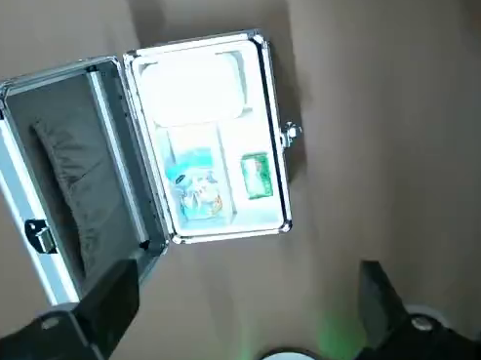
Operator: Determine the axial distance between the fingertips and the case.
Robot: About 30.3 cm along the axis.
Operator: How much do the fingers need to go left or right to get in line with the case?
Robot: Estimate: 16.9 cm left.
